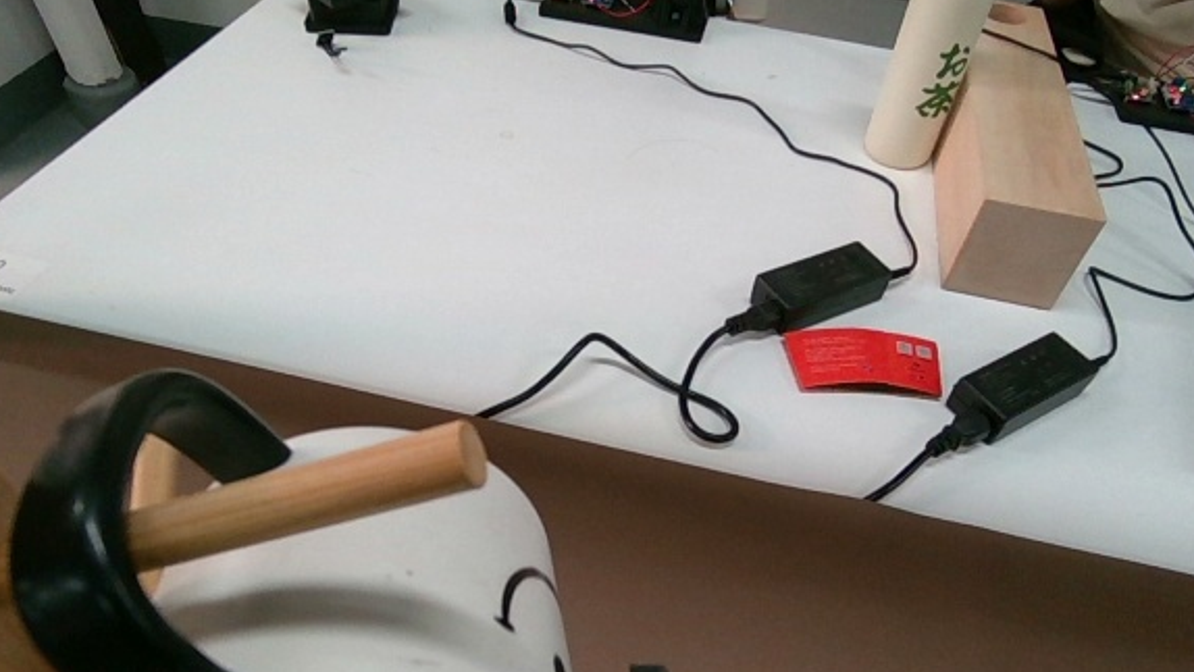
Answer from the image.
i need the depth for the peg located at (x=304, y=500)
The peg located at (x=304, y=500) sits about 11.0 centimeters away.
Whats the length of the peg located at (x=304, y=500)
Around 5.4 centimeters, longest side.
